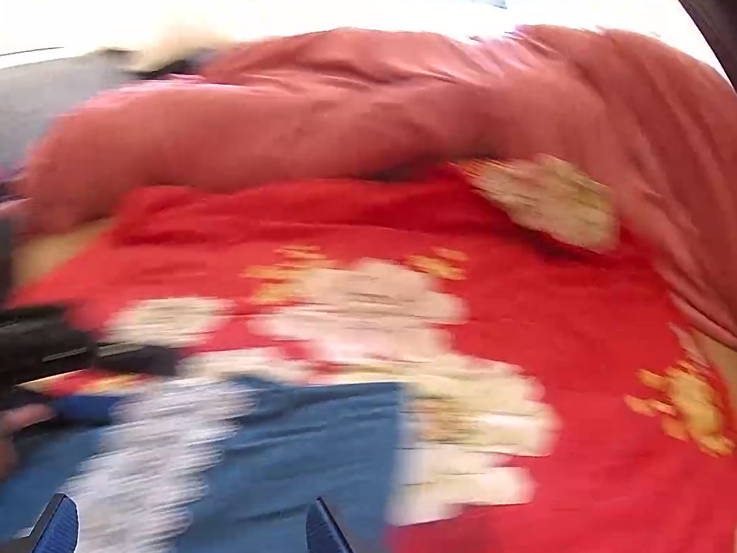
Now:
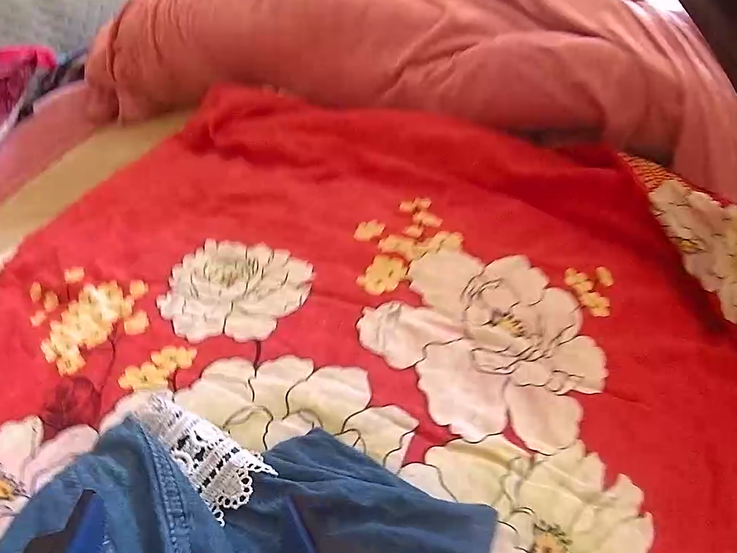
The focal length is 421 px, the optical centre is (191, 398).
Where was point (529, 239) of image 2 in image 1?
[386, 246]
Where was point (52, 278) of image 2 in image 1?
hidden
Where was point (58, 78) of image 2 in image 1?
[0, 195]
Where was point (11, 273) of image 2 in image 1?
out of view
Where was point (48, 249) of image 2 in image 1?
hidden
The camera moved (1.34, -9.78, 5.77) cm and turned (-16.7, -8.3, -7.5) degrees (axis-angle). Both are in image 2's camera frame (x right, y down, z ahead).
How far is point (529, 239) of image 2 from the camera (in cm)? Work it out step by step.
In image 1: (386, 246)
Lens distortion: too large to triangulate
Depth ≈ 23.3 cm
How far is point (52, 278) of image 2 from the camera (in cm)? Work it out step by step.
In image 1: hidden, so can't triangulate
Depth ≈ 35.8 cm
